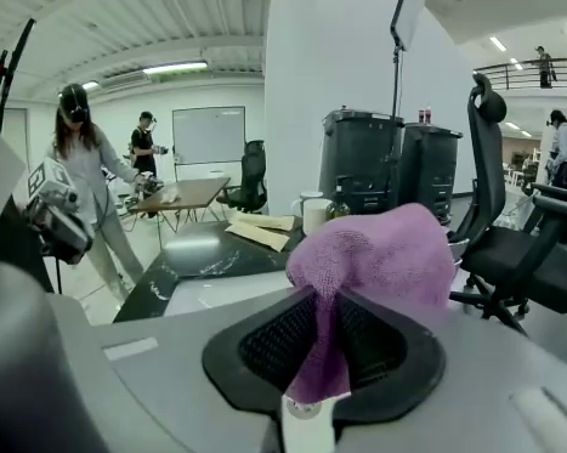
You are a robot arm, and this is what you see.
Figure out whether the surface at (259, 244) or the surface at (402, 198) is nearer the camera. surface at (259, 244)
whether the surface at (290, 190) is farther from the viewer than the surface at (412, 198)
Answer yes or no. No
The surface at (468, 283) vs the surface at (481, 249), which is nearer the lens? surface at (481, 249)
